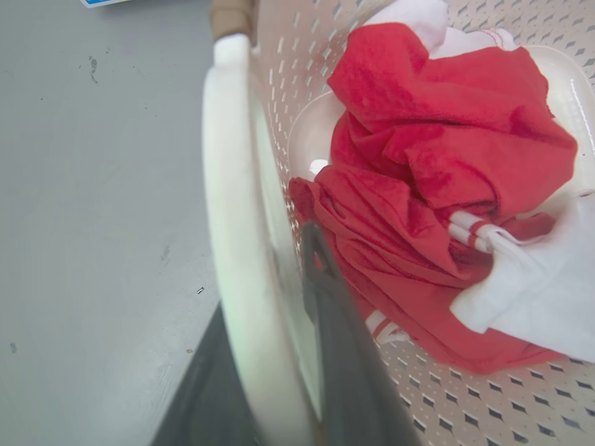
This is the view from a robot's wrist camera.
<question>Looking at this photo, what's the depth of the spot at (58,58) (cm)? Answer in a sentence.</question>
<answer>In this image, the depth of the spot at (58,58) is roughly 41.8cm.</answer>
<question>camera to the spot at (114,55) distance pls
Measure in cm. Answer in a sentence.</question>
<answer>The distance from the camera to the spot at (114,55) is 42.2cm.</answer>
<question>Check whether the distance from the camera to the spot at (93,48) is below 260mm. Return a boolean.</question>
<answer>False</answer>
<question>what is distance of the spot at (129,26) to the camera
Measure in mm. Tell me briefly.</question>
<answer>Measured from the camera, the spot at (129,26) is 425mm away.</answer>
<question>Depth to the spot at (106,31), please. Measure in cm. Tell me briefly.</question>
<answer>The spot at (106,31) is at a depth of 42.5cm.</answer>
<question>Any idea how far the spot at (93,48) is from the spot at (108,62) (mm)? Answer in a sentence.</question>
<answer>The spot at (93,48) and the spot at (108,62) sit about 36mm from each other.</answer>
